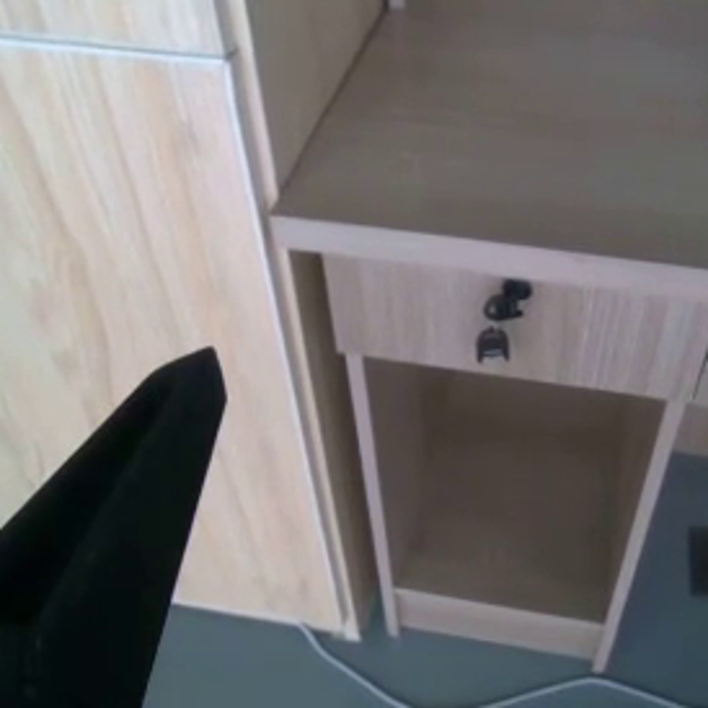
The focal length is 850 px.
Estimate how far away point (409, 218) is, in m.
0.544
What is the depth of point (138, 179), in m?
0.534
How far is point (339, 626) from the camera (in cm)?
94.4
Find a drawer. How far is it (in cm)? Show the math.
Pixel: (600, 339)
Opposite edges: (331, 302), (705, 354)
Size in pixels = √((705 − 331)² + (354 − 302)²) = 378 px
True size ≈ 26.4 cm
Distance = focal length × true size ÷ size in pixels = 850 × 26.4 ÷ 378 = 59.4 cm
